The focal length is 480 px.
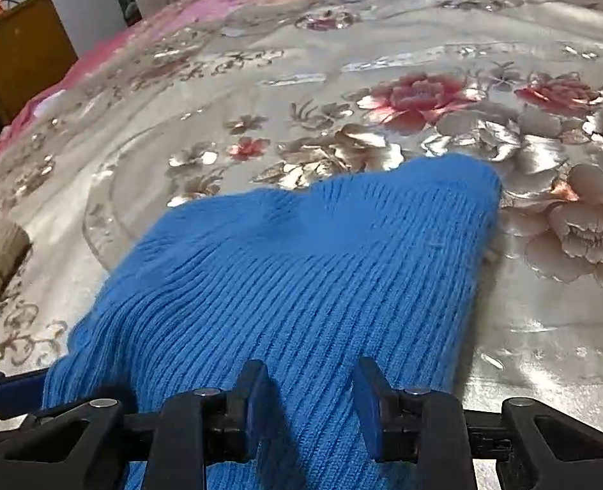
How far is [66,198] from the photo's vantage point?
43.6 cm

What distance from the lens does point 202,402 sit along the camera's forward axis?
0.306 feet

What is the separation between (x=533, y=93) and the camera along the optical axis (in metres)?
0.372

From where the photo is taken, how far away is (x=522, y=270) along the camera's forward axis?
0.784ft

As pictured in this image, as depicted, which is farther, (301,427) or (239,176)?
(239,176)

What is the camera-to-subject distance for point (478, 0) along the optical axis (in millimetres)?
565

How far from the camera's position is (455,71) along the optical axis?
43.0cm

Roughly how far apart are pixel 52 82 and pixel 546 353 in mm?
1550

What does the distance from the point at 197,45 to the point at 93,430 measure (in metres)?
0.798

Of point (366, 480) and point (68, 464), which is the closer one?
point (68, 464)

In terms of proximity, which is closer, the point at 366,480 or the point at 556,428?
the point at 556,428

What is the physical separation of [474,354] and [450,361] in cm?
4.1

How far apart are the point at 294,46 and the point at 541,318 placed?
492 mm

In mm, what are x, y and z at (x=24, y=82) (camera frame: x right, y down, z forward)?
(-844, -498, 1224)

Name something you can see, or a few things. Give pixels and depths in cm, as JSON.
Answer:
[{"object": "wooden cabinet", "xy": [9, 52], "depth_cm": 115.6}]

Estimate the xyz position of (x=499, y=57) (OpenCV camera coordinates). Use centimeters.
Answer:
(20.1, -19.3, 43.3)

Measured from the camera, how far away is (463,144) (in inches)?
13.44

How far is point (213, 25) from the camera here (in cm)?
83.7
